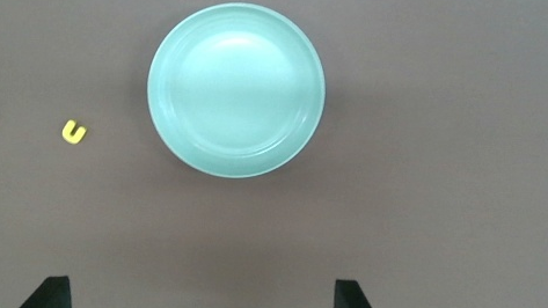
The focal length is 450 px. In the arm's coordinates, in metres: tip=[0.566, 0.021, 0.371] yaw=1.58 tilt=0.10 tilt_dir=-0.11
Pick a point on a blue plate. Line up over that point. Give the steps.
Blue plate: pixel (235, 88)
Going straight down, the gripper lands at: (228, 109)
Offset right in the picture ≈ 0.009 m
Offset up in the picture ≈ 0.024 m
Picture right, in the arm's axes = (cos(yaw), sin(yaw)) = (cos(1.58), sin(1.58)) = (-0.009, 1.000)
Picture up, in the arm's axes = (-sin(yaw), cos(yaw)) = (-1.000, -0.009)
Move = offset right × picture right + offset up × picture up = 0.009 × (-0.009, 1.000) + 0.024 × (-1.000, -0.009) = (-0.024, 0.009) m
Goal = tip + move = (0.566, 0.021) + (-0.024, 0.009) = (0.542, 0.030) m
Length of the move = √((-0.024)² + 0.009²) = 0.026 m
Already lined up (within 0.02 m)? 0.026 ≥ 0.02, so no
